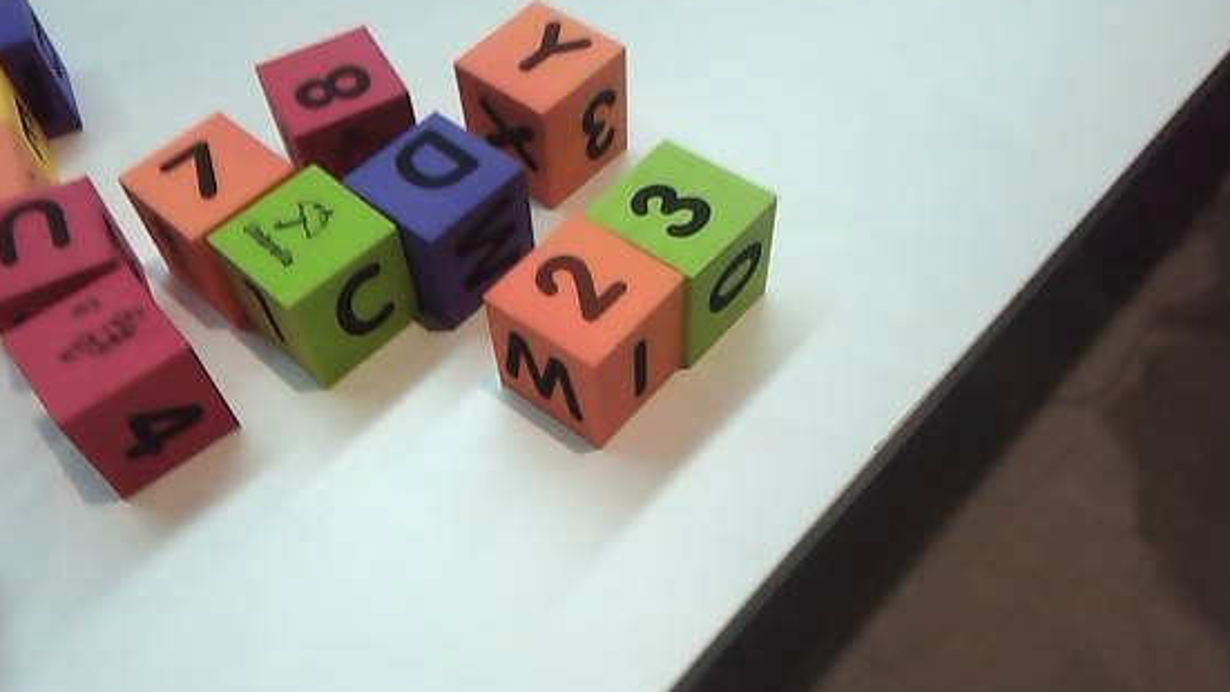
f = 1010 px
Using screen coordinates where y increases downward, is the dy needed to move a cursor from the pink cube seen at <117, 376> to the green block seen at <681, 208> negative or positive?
negative

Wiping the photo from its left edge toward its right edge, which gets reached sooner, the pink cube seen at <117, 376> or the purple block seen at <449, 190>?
the pink cube

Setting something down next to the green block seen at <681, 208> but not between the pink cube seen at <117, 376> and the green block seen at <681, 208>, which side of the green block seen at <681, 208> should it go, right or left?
right

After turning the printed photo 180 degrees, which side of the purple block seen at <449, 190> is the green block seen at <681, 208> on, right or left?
left

